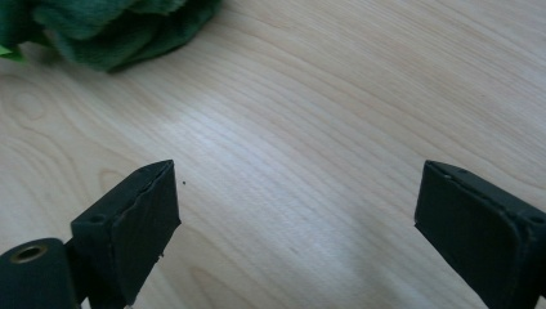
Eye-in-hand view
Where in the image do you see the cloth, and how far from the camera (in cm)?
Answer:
(x=102, y=30), 13.6 cm
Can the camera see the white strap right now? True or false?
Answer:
false
